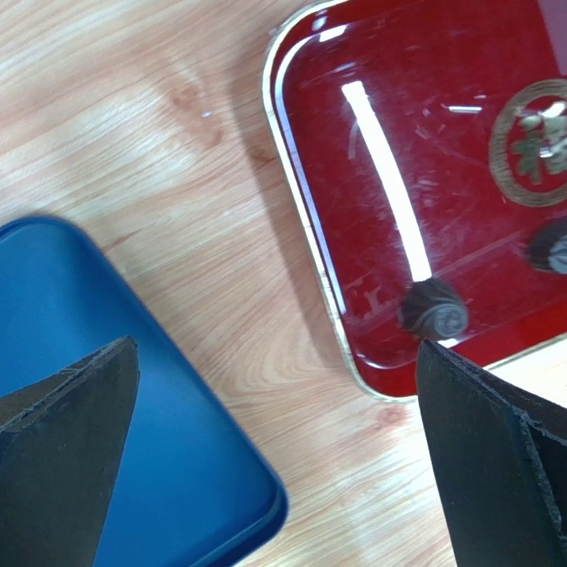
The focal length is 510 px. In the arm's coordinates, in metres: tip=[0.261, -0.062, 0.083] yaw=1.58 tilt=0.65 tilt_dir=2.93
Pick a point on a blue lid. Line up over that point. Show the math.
Blue lid: pixel (28, 302)
Where the gripper would land: (248, 288)
Gap right in the image ≈ -0.090 m
Gap up in the image ≈ -0.003 m
Image right, in the arm's axes = (cos(yaw), sin(yaw)) = (cos(1.58), sin(1.58)) = (-0.009, 1.000)
Image up, in the arm's axes = (-sin(yaw), cos(yaw)) = (-1.000, -0.009)
Move = gap right × image right + gap up × image up = -0.090 × (-0.009, 1.000) + (-0.003) × (-1.000, -0.009) = (0.004, -0.090) m
New position = tip + move = (0.261, -0.062) + (0.004, -0.090) = (0.265, -0.152) m
Distance to move = √(0.004² + (-0.090)²) = 0.090 m
Lined up already (within 0.02 m)? 0.090 ≥ 0.02, so no
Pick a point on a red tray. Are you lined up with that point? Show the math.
Red tray: pixel (479, 119)
Where the gripper would land: (248, 288)
Gap right in the image ≈ 0.101 m
Gap up in the image ≈ 0.073 m
Image right, in the arm's axes = (cos(yaw), sin(yaw)) = (cos(1.58), sin(1.58)) = (-0.009, 1.000)
Image up, in the arm's axes = (-sin(yaw), cos(yaw)) = (-1.000, -0.009)
Move = gap right × image right + gap up × image up = 0.101 × (-0.009, 1.000) + 0.073 × (-1.000, -0.009) = (-0.074, 0.100) m
New position = tip + move = (0.261, -0.062) + (-0.074, 0.100) = (0.187, 0.038) m
Distance to move = √((-0.074)² + 0.100²) = 0.124 m
Lined up (within 0.02 m)? 0.124 ≥ 0.02, so no
